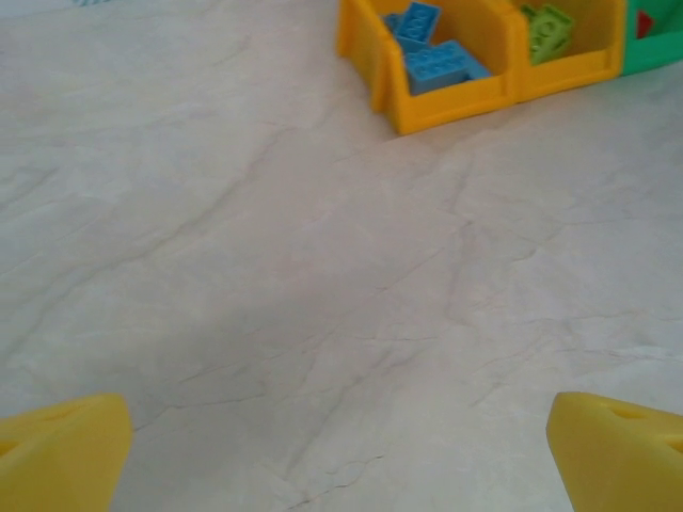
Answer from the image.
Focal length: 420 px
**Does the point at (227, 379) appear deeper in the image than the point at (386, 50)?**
no

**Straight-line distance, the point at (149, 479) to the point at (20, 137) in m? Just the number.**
0.320

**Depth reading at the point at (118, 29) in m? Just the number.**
0.452

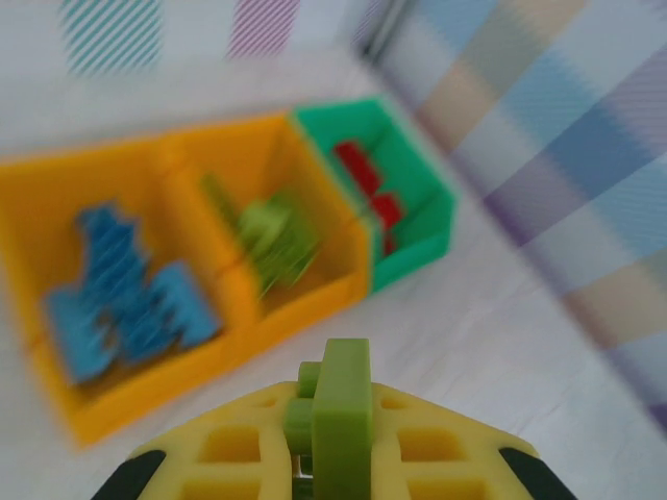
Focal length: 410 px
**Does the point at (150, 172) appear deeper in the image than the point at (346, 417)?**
yes

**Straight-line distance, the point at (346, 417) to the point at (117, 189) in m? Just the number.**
0.315

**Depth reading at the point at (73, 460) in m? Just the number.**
0.260

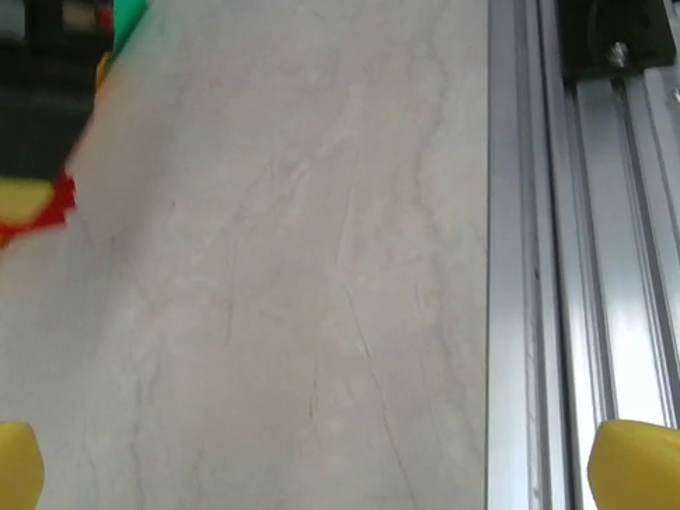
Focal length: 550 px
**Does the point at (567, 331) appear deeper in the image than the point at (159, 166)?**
no

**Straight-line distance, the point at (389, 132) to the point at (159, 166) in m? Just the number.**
0.195

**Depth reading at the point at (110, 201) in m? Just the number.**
0.447

